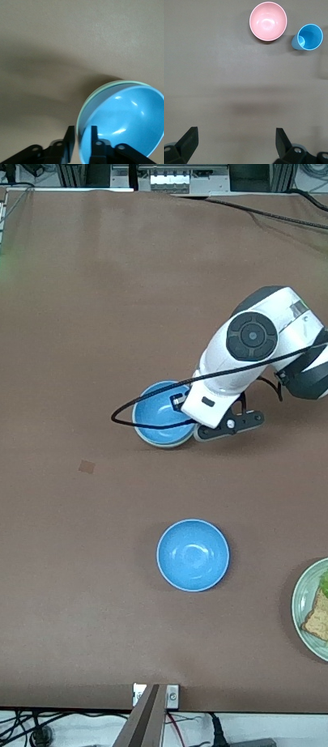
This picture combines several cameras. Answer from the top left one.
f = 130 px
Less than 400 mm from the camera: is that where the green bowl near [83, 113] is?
Yep
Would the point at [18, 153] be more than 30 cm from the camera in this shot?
Nope
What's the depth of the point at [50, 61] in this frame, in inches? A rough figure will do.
8 in.
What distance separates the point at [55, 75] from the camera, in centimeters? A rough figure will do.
I'd say 21 cm.
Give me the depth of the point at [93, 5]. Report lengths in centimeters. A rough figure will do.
Roughly 19 cm from the viewpoint.
